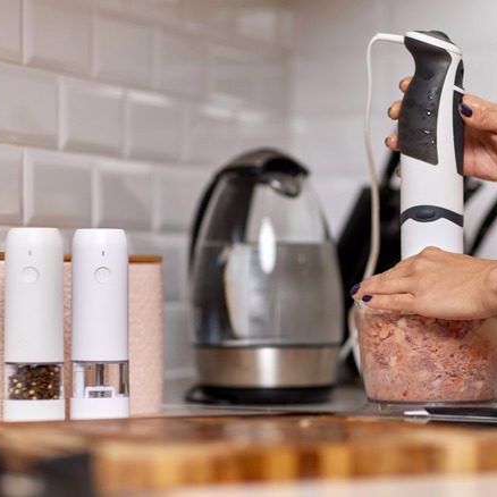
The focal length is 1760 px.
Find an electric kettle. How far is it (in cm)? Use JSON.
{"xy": [264, 285], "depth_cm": 171.3}
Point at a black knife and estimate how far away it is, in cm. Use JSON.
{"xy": [489, 417], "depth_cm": 138.7}
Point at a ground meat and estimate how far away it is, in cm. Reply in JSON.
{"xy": [430, 357], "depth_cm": 141.9}
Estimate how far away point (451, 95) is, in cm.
146.2
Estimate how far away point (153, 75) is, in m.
1.874
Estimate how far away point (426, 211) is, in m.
1.454
